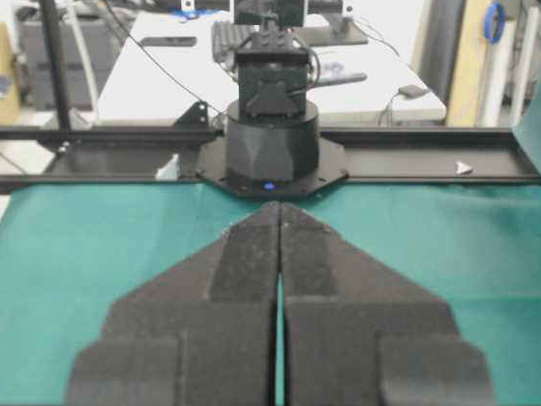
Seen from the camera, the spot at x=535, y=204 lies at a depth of 78.6 centimetres.
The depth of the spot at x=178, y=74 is 122.7 centimetres.
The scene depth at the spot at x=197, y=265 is 10.9 centimetres.
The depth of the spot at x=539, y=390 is 51.7 centimetres.
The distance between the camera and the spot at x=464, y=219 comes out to 75.3 centimetres.
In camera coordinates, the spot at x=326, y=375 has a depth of 8.8 centimetres.
